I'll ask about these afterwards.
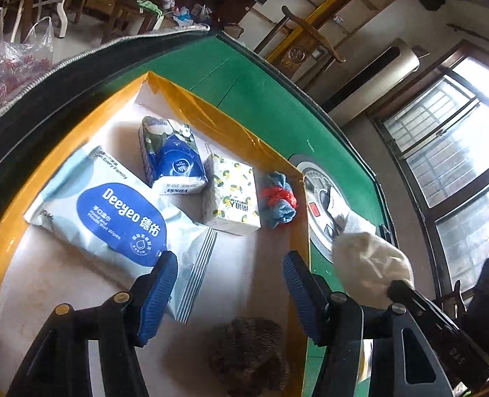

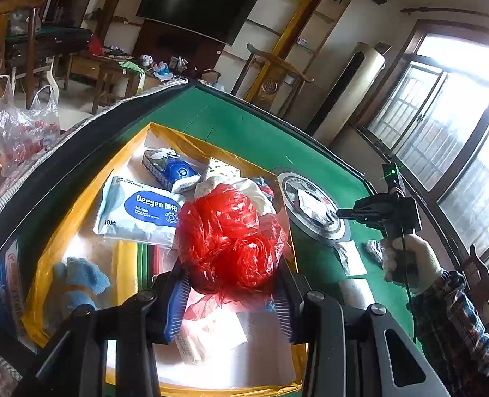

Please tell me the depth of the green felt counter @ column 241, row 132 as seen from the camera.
54.4 centimeters

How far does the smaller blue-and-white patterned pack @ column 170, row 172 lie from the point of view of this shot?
26.0 centimeters

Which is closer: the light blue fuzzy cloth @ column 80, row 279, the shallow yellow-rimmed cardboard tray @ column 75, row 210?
the light blue fuzzy cloth

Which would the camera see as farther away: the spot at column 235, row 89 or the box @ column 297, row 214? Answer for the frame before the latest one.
the spot at column 235, row 89

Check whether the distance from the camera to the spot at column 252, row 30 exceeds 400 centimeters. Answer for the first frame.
no

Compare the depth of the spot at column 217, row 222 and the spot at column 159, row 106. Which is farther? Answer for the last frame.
the spot at column 159, row 106

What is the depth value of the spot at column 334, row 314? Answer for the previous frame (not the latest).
6.8 centimeters

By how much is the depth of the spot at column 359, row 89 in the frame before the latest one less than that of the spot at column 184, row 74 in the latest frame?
38.6 centimeters

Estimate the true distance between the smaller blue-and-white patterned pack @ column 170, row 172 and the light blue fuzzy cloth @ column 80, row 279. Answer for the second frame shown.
17.3 centimeters

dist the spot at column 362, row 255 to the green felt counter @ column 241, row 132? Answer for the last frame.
41.5 centimeters

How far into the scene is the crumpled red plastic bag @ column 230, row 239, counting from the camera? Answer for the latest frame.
9.6 centimeters

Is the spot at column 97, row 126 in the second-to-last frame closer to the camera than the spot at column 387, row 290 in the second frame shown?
yes

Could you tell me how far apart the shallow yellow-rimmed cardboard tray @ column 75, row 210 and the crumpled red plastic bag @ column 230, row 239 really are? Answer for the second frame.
14.5 centimeters

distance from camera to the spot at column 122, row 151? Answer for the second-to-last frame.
16.7 centimeters

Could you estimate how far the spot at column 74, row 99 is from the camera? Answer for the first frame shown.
15.1 centimeters

